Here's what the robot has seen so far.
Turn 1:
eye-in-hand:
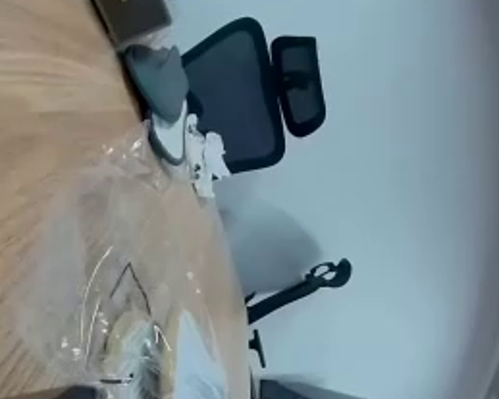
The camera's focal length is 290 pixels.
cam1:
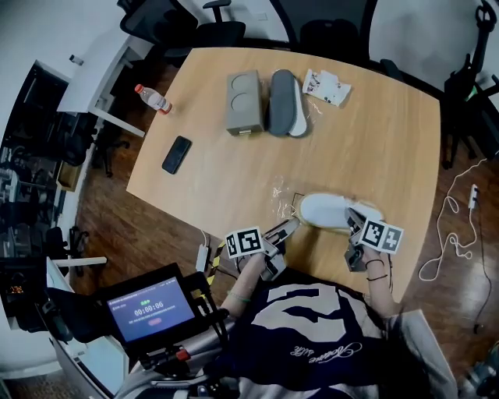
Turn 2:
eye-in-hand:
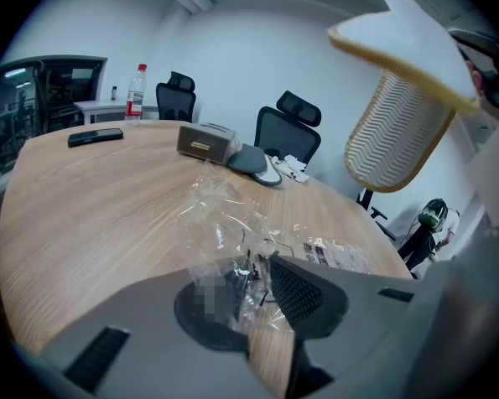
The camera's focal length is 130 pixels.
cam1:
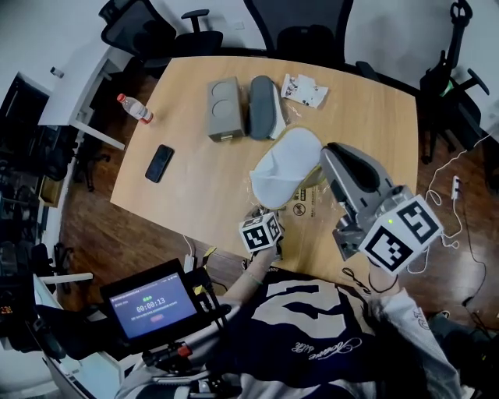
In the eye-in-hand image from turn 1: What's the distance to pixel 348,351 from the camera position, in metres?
1.94

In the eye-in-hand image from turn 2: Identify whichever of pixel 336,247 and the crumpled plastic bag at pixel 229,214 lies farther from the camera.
pixel 336,247

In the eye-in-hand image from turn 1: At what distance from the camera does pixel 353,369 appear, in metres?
2.00

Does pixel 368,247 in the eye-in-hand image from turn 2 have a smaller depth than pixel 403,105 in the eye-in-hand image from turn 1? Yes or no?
Yes

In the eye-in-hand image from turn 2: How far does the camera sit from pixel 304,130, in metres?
0.84

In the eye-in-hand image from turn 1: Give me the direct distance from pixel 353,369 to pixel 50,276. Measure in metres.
2.43

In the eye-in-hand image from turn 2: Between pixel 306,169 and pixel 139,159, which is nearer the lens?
pixel 139,159

